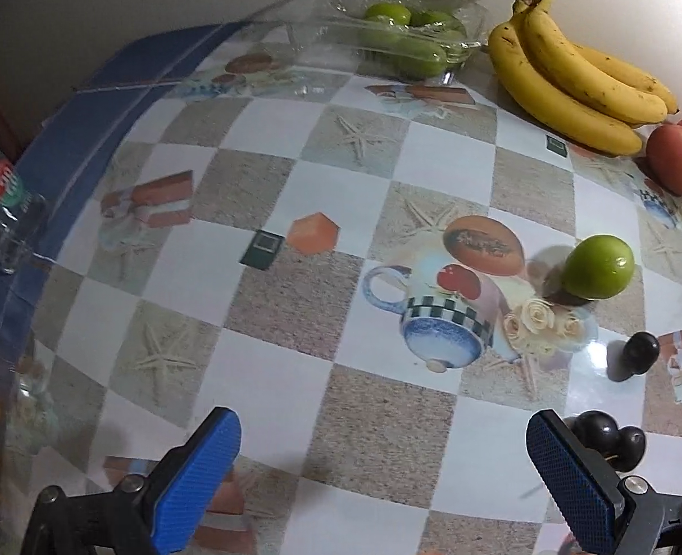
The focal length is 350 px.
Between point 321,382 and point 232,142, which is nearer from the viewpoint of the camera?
point 321,382

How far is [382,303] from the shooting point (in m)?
0.187

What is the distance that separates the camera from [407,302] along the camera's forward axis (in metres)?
0.186

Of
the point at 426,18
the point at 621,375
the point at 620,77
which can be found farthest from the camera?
the point at 426,18

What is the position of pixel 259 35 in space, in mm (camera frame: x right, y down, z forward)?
(-107, -295, 337)

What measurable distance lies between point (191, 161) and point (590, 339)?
0.307 meters

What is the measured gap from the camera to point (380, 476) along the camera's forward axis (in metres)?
0.148

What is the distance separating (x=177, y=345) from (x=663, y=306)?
0.334 m

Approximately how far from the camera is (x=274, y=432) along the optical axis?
0.528ft

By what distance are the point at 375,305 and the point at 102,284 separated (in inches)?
7.57

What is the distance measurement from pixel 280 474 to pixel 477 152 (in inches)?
9.69

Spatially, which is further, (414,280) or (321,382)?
(414,280)

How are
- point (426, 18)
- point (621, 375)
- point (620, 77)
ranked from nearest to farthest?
1. point (621, 375)
2. point (620, 77)
3. point (426, 18)

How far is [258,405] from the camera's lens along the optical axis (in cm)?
16.7

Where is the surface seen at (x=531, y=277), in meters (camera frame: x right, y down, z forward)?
(0.116, -0.002, 0.189)

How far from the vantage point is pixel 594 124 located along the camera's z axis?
216 millimetres

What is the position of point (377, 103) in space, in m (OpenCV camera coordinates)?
(0.026, -0.143, 0.256)

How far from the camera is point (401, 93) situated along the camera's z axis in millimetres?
264

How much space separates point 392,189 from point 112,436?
237 mm

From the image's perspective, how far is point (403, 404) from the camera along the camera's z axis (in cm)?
16.4

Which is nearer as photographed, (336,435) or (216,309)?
(336,435)

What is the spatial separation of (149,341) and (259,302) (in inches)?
2.96

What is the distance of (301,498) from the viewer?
0.145 metres
